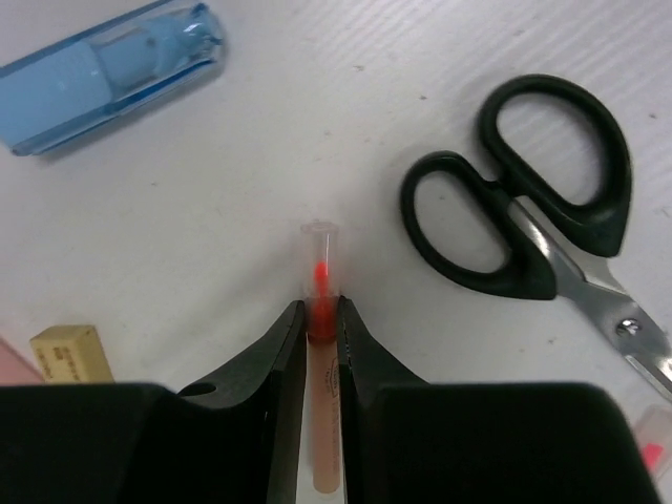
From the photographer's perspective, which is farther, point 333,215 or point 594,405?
point 333,215

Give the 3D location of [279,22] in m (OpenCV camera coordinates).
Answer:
(-0.017, -0.068, 0.121)

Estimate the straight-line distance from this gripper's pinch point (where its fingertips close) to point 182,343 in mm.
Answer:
63

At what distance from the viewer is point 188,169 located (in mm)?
141

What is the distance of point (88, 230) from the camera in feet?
0.513

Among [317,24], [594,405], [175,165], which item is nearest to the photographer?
[594,405]

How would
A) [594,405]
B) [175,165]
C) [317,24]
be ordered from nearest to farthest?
[594,405] → [317,24] → [175,165]

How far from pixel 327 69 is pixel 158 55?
4.9 centimetres

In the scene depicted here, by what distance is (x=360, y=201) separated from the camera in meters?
0.135

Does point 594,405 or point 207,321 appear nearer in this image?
point 594,405

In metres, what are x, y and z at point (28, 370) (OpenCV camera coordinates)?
(-0.138, 0.052, 0.183)

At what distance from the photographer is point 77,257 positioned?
162mm

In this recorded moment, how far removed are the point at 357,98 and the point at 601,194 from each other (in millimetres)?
77

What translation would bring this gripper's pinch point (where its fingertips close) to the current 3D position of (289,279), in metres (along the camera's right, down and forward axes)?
(-0.012, -0.010, 0.000)

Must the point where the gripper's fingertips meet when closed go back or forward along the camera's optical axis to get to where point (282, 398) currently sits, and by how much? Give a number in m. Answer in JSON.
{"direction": "back", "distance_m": 0.070}

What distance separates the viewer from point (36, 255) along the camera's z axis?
6.47 inches

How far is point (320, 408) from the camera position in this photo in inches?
6.23

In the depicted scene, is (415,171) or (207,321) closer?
(415,171)

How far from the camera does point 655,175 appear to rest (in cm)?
11.8

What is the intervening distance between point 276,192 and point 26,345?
140mm

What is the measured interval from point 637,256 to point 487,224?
0.047m

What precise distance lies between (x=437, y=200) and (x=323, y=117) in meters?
0.044

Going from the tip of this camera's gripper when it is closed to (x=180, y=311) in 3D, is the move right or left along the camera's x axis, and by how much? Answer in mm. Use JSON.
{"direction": "left", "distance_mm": 57}

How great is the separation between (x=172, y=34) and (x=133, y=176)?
5.2 centimetres

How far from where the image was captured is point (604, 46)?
0.110 meters

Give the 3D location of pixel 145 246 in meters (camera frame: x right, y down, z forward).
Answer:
(-0.072, -0.003, 0.154)

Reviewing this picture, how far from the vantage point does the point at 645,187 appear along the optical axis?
120 mm
